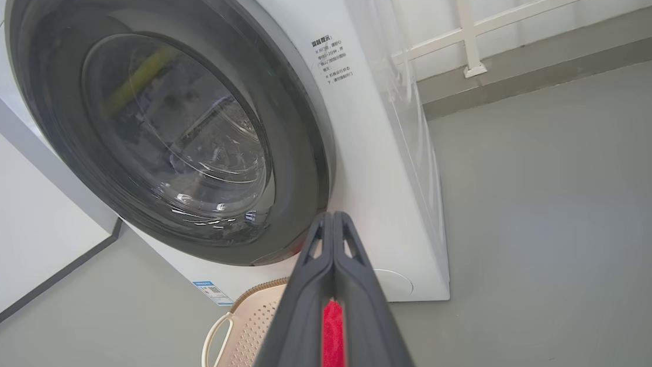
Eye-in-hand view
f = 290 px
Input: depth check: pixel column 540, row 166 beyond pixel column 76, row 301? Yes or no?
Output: No.
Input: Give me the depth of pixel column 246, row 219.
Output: 43.9 centimetres.
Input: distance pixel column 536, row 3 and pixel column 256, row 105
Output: 97.1 centimetres.
